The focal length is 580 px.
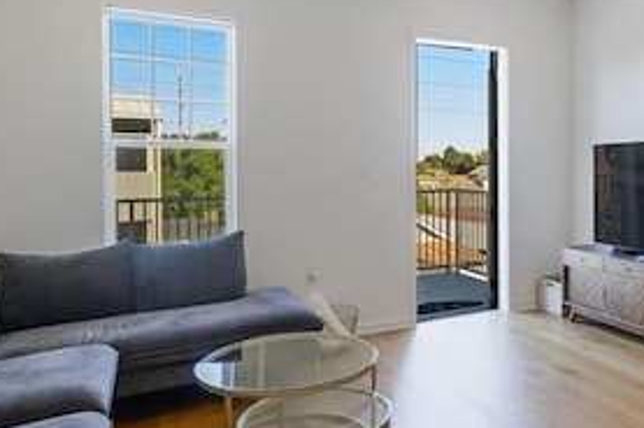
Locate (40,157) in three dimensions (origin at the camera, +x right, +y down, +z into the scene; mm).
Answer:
(-1570, -357, 3992)

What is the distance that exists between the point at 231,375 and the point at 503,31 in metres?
3.64

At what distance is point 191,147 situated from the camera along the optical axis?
4288mm

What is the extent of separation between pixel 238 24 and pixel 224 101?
535 millimetres

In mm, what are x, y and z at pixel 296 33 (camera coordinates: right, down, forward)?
(-133, -1303, 4305)

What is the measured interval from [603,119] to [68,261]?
12.9 ft

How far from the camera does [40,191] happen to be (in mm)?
4005

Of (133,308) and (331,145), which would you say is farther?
(331,145)

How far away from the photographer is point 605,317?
13.3 ft

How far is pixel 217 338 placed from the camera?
3334mm

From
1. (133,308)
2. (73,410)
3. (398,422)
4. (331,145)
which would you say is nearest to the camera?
(73,410)

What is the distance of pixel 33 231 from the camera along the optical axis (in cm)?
400

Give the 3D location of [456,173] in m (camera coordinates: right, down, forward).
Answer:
(1.34, -0.40, 5.50)

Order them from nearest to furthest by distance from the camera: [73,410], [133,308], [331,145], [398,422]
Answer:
[73,410]
[398,422]
[133,308]
[331,145]

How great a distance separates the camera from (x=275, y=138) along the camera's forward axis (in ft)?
14.1

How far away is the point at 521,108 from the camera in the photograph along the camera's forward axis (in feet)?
15.9

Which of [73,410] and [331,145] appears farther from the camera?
[331,145]

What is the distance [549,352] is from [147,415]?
2418 millimetres

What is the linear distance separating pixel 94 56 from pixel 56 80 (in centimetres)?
25

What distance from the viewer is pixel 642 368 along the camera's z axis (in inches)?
131

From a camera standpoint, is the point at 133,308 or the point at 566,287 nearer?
the point at 133,308

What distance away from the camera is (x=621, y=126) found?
430cm

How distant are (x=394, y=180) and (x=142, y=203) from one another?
1.73m
